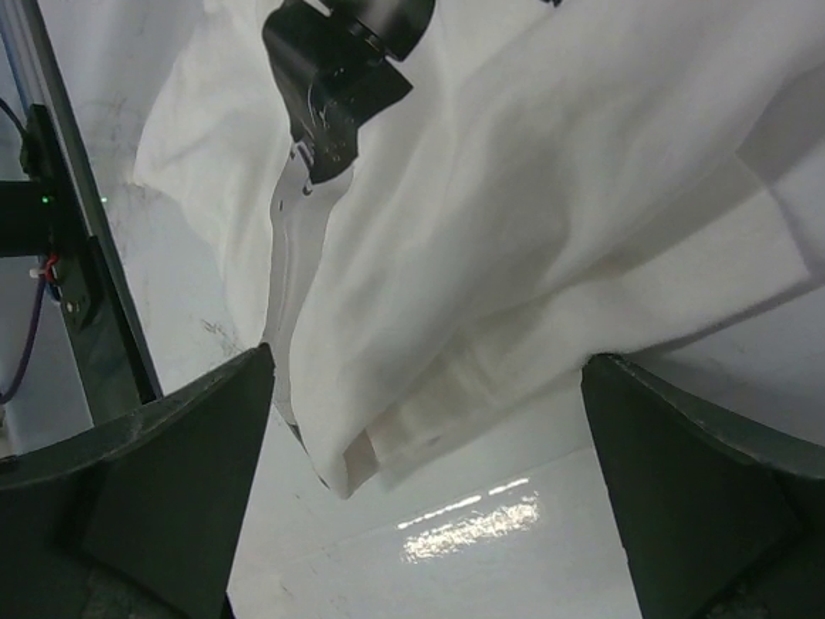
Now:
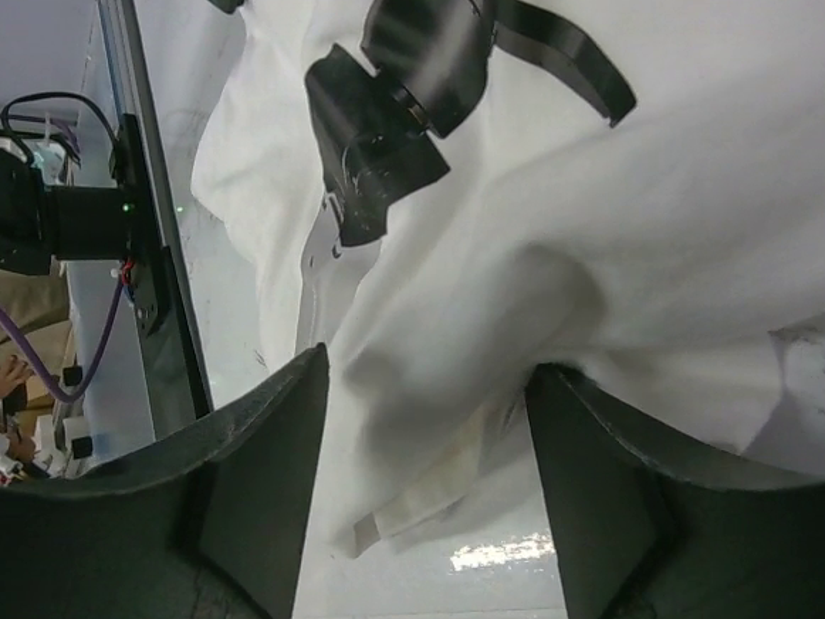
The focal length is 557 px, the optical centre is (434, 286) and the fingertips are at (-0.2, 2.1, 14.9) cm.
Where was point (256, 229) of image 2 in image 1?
[216, 194]
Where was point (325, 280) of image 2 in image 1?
[297, 219]
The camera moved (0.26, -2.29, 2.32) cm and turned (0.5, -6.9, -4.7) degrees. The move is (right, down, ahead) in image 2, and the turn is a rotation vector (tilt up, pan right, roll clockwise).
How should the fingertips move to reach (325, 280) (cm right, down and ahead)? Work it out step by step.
Match in image 1: (297, 219)
Lens distortion: small
Corrected for the turn = (297, 219) rotated by (-0.5, 6.9, 4.7) degrees = (372, 217)
Shift in y = 217 - 280 = -63 px
Pixels from centre = 217 - 286 = -69 px
Depth = (focal length · move down - pixels from centre · move ahead) / shift = (557 · (-2.29) - (-69) · 2.32) / (-63) = (-1275.53 - (-160.08)) / (-63) = -1115.45 / (-63) = 17.7 cm
Right of the camera = (x - centre x) · depth / focal length = (325 - 434) · 17.7 / 557 = -3.5 cm
Down from the camera = (y - centre y) · depth / focal length = (280 - 286) · 17.7 / 557 = -0.2 cm
Offset = (right, down, depth) - fingertips = (-3.5, -0.2, 17.7) - (-0.2, 2.1, 14.9) = (-3.3, -2.3, 2.8) cm
Between the fingers? no
